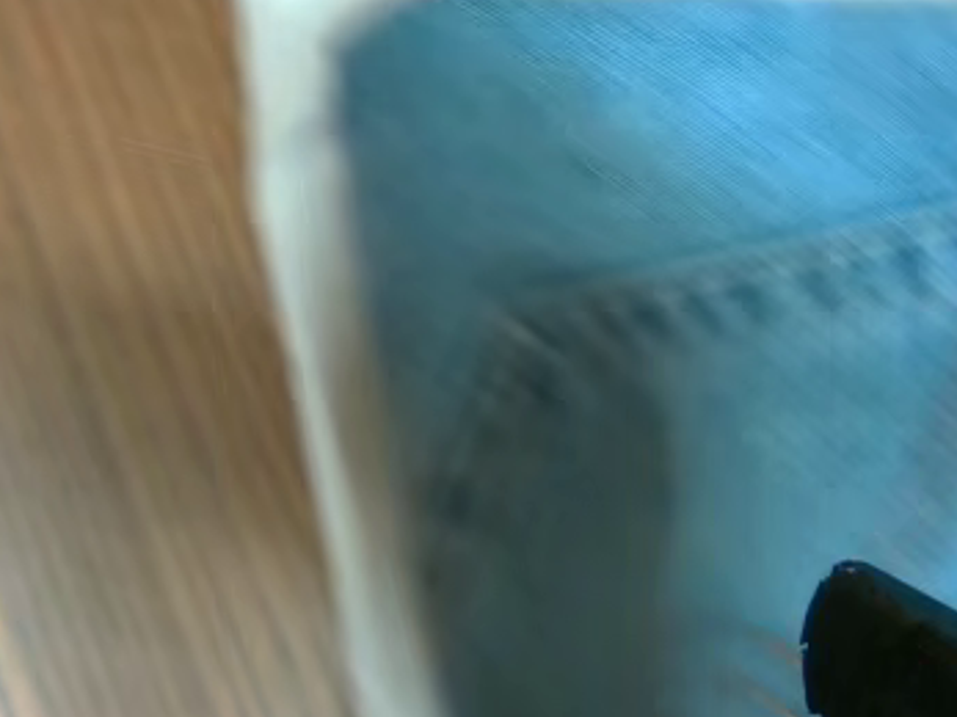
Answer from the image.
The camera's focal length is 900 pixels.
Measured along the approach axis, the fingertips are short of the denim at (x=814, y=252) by 12.6 cm.
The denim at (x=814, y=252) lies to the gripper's right.
